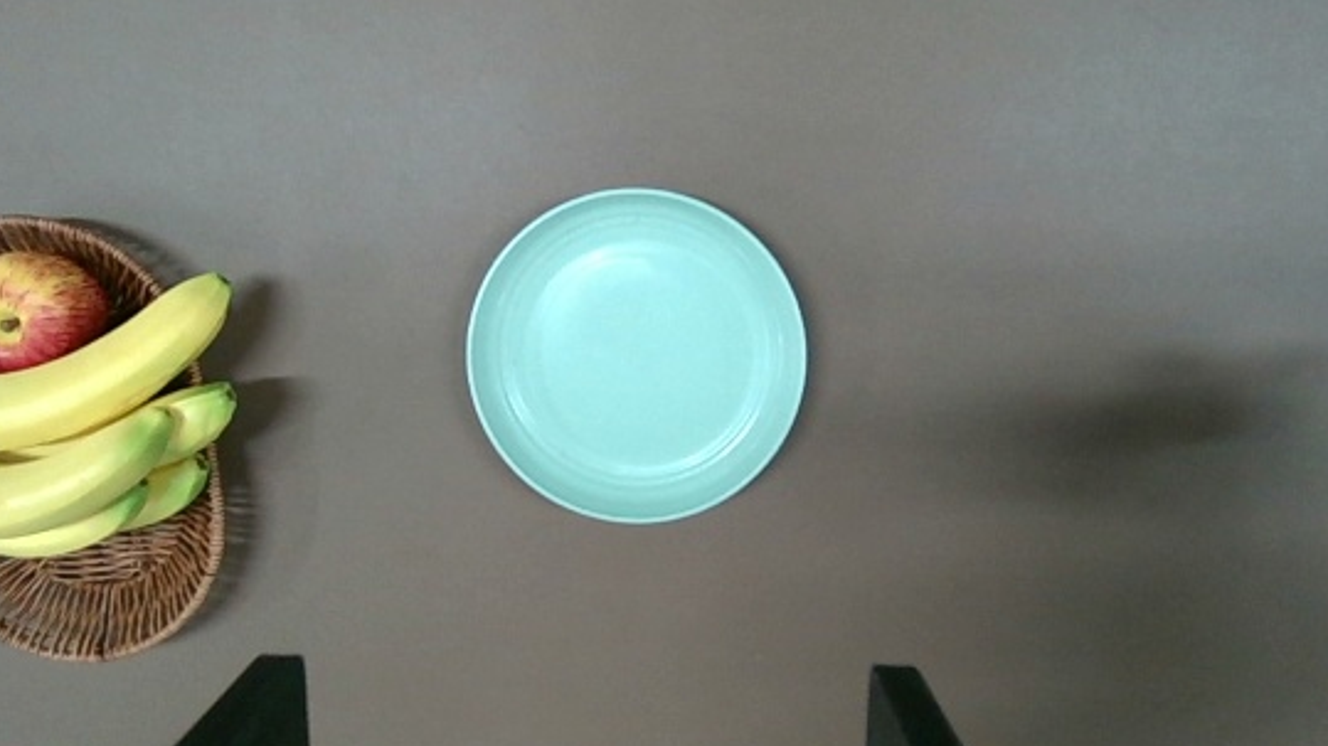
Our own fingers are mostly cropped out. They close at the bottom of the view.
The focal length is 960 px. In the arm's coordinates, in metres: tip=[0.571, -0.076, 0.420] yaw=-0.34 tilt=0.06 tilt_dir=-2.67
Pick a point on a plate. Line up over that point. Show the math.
Plate: pixel (636, 328)
Spot straight below the gripper: (660, 370)
Gap right in the picture ~ -0.013 m
Gap up in the picture ~ 0.025 m
Picture right, in the arm's axes = (cos(yaw), sin(yaw)) = (cos(-0.34), sin(-0.34)) = (0.943, -0.333)
Picture up, in the arm's axes = (-sin(yaw), cos(yaw)) = (0.333, 0.943)
Move = gap right * picture right + gap up * picture up = -0.013 * (0.943, -0.333) + 0.025 * (0.333, 0.943) = (-0.004, 0.028) m
Goal = tip + move = (0.571, -0.076) + (-0.004, 0.028) = (0.567, -0.048) m
Distance to move = sqrt((-0.004)**2 + 0.028**2) = 0.028 m
Already lined up (within 0.02 m)? 0.028 >= 0.02, so no
